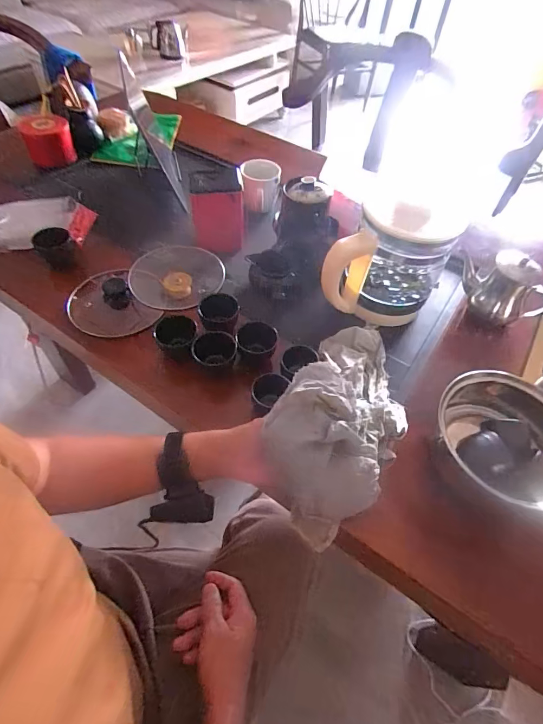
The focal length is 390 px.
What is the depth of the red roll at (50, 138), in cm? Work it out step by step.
Opposite edges: (39, 113), (53, 169)
Real span: about 13.4 cm
Apparent span = sqrt((53 - 39)^2 + (169 - 113)^2) = 58 px
Distance = focal length * real span / apparent span = 390 * 13.4 / 58 = 90.1 cm
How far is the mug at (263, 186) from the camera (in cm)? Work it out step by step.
Opposite edges: (261, 159), (261, 214)
Real span: about 12.0 cm
Apparent span = 214 - 159 = 55 px
Distance = focal length * real span / apparent span = 390 * 12.0 / 55 = 85.1 cm
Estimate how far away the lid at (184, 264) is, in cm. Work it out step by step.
Opposite edges: (127, 278), (225, 278)
Real span: about 16.9 cm
Apparent span = 225 - 127 = 98 px
Distance = focal length * real span / apparent span = 390 * 16.9 / 98 = 67.3 cm
